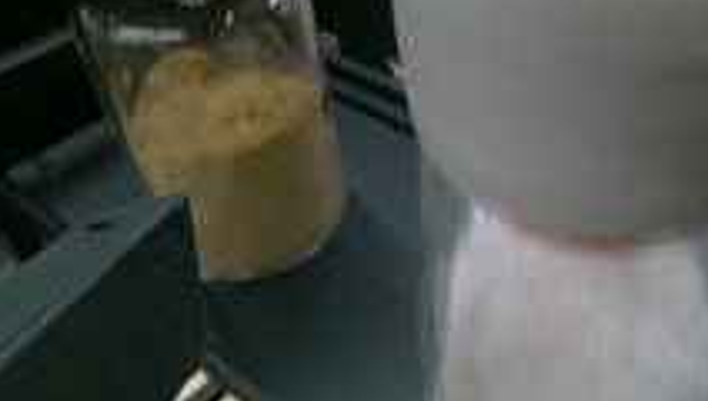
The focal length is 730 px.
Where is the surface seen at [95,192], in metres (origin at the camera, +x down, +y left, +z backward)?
(-0.004, 0.097, -0.303)

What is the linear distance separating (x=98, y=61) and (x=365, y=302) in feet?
0.340

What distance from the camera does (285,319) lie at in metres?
0.234

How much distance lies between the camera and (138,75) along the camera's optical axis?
0.673ft

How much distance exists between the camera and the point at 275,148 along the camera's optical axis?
21.9cm

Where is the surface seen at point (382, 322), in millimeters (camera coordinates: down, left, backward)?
(37, -10, -227)

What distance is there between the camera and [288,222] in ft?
0.775

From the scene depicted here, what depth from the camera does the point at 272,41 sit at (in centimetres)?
20.5

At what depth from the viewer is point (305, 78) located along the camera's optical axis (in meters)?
0.219

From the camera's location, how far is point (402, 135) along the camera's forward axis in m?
0.300

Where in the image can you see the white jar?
[616,205]

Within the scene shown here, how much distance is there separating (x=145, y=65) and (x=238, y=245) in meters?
0.062

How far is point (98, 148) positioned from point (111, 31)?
13.2cm

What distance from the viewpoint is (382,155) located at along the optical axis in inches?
11.45
